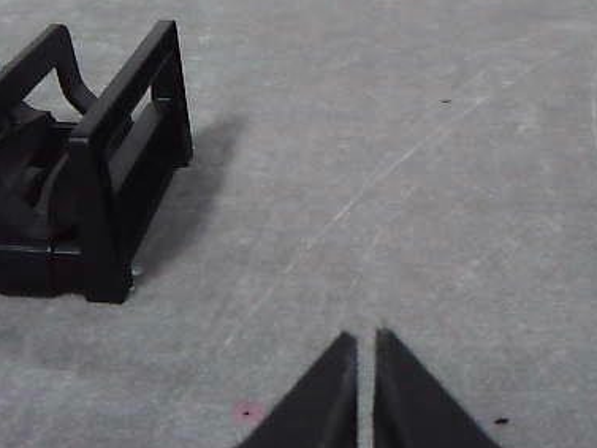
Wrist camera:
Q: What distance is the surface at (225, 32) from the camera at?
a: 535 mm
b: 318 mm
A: a: 535 mm
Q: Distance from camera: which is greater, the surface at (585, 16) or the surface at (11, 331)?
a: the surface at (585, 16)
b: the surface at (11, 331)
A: a: the surface at (585, 16)
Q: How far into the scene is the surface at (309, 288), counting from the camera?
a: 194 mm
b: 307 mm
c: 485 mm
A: b: 307 mm
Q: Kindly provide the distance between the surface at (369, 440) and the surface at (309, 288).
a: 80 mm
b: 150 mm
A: a: 80 mm
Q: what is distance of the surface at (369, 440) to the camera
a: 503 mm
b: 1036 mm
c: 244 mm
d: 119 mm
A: c: 244 mm
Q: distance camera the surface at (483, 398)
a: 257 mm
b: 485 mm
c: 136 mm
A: a: 257 mm
